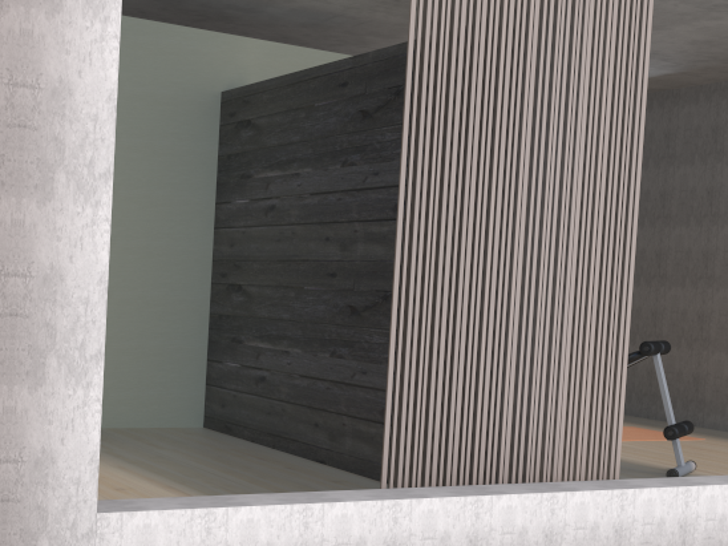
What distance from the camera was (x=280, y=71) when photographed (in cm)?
777

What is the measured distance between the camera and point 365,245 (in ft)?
19.7

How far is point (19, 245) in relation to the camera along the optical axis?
3.10 metres

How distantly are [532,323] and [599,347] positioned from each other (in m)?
0.35

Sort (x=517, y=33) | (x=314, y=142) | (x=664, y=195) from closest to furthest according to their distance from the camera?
(x=517, y=33) → (x=314, y=142) → (x=664, y=195)

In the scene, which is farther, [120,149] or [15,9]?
[120,149]

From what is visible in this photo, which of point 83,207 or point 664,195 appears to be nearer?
point 83,207

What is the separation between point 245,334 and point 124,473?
68.2 inches

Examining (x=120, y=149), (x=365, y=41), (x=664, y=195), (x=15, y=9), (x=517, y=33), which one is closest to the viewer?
(x=15, y=9)

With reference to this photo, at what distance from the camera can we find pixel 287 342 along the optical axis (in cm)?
662

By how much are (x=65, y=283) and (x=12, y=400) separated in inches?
13.6

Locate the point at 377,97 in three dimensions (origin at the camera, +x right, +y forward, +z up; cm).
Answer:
(7, 599, 88)

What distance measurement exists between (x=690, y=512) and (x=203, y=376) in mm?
3762

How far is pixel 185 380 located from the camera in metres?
7.43

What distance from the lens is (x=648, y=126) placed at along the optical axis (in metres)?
10.3

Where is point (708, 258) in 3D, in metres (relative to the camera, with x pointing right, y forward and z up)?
(2.76, 9.65, 0.11)

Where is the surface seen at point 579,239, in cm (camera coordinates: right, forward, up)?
(80, 447, 12)

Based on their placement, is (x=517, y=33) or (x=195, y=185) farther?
(x=195, y=185)

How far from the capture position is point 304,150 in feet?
21.6

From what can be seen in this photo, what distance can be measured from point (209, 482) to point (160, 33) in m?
3.15

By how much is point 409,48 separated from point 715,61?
5524 millimetres

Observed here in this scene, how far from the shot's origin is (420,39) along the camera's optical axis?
4045mm

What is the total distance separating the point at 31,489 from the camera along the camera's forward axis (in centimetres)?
312
